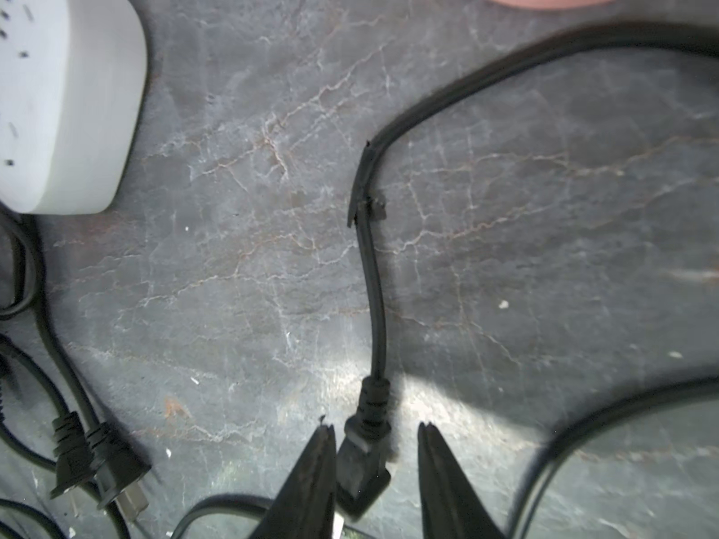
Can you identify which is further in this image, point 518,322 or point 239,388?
point 239,388

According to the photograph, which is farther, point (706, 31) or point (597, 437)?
point (597, 437)

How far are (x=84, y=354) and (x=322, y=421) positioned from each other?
0.530 feet

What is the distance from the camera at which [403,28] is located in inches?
3.70

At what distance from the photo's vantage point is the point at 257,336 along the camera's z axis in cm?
13.8

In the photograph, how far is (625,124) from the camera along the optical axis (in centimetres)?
7.7

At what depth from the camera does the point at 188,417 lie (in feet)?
0.542

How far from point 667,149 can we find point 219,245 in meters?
0.157

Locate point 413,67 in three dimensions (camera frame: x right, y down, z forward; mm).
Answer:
(17, -60, 95)

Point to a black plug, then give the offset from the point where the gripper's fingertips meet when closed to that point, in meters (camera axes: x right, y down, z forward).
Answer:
[362,457], offset (-0.005, 0.010, 0.009)

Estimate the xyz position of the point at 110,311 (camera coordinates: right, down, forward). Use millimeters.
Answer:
(-137, 22, 175)

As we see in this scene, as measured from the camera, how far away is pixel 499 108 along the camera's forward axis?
87 mm

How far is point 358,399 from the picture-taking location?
0.404 feet

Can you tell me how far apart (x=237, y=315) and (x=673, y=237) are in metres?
0.156

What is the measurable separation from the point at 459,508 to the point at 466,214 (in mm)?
73

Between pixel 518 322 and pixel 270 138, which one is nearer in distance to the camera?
pixel 518 322

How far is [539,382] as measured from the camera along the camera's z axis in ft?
0.312

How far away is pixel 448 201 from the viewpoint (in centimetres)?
9.7

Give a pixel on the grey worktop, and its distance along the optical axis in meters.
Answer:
(561, 233), 0.086 meters
